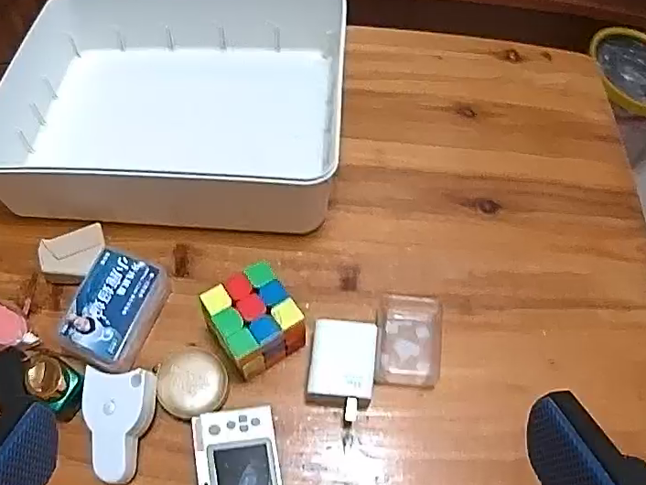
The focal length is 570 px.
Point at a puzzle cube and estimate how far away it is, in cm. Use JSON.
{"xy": [252, 314], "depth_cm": 36.0}
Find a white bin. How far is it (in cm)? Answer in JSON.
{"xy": [191, 102], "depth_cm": 52.6}
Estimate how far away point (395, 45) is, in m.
0.564
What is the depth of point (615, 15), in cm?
105.5
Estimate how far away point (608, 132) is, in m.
0.503
